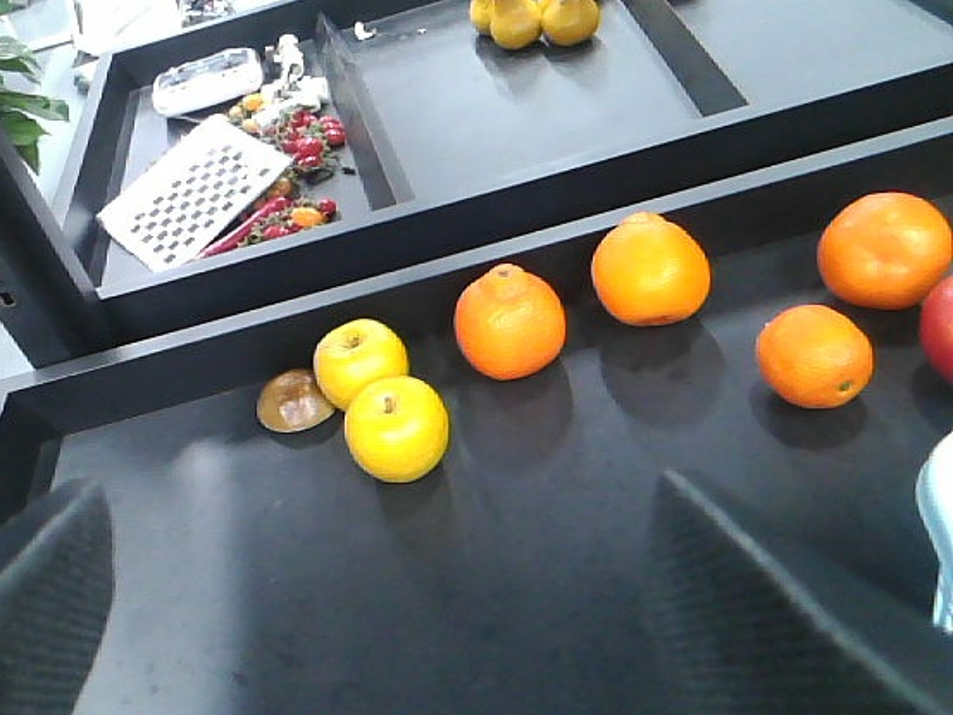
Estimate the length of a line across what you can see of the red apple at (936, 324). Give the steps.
True size: about 5.9 cm
Edge pixels: (936, 286), (936, 369)
Size in the image = 369 - 286 = 83 px
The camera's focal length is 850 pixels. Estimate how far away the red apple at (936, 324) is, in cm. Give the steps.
Distance = focal length * true size / size in the image = 850 * 5.9 / 83 = 60.4 cm
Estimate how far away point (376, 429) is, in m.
0.651
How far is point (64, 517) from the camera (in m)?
0.106
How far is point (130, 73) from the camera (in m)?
1.413
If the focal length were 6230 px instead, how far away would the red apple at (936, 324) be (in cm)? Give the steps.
Distance = focal length * true size / size in the image = 6230 * 5.9 / 83 = 442.9 cm
